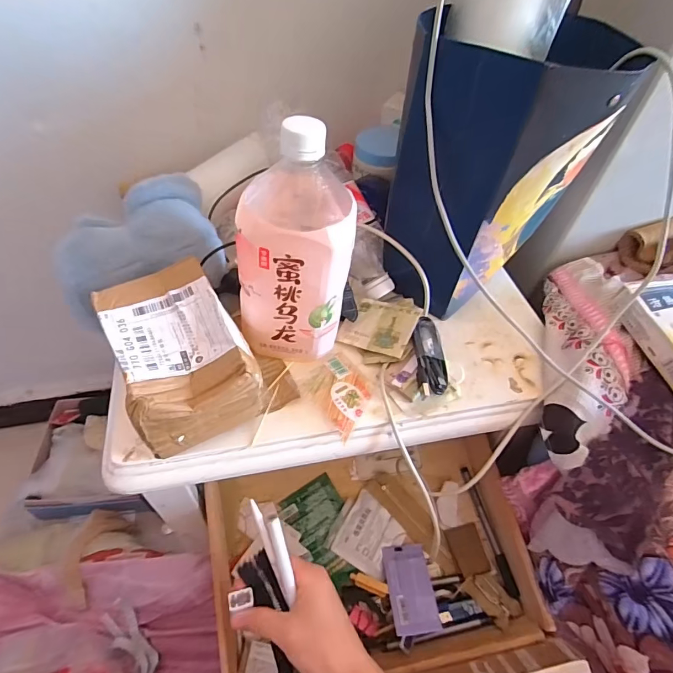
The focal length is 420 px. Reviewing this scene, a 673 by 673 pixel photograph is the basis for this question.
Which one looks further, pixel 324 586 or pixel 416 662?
pixel 416 662

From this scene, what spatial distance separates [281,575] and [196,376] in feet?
0.632

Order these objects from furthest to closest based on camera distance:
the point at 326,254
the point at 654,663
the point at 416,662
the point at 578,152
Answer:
1. the point at 416,662
2. the point at 654,663
3. the point at 578,152
4. the point at 326,254

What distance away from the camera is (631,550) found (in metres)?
0.377

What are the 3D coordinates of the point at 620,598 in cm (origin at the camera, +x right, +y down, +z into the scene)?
(25.3, 23.4, 39.0)

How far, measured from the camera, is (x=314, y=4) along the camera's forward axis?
0.455 metres

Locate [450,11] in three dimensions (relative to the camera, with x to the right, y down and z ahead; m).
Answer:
(0.109, -0.312, 0.398)

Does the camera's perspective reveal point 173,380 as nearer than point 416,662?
Yes

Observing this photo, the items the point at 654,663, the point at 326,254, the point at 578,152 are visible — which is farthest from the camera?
the point at 654,663

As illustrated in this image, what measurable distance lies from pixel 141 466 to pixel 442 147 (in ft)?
1.172

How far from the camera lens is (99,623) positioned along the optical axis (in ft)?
1.930

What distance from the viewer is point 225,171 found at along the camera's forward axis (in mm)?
475

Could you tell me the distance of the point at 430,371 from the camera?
383 mm

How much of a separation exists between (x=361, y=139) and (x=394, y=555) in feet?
1.634

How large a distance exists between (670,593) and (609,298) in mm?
263

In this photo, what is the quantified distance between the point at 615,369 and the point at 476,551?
0.884ft

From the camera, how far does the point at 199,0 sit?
0.424m

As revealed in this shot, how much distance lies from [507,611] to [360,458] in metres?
0.224

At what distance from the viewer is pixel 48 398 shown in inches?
31.63

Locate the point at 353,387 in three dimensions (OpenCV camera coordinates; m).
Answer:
(0.015, 0.046, 0.389)

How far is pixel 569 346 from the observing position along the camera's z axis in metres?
0.421

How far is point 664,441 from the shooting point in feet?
1.259

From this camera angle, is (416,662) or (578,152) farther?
(416,662)
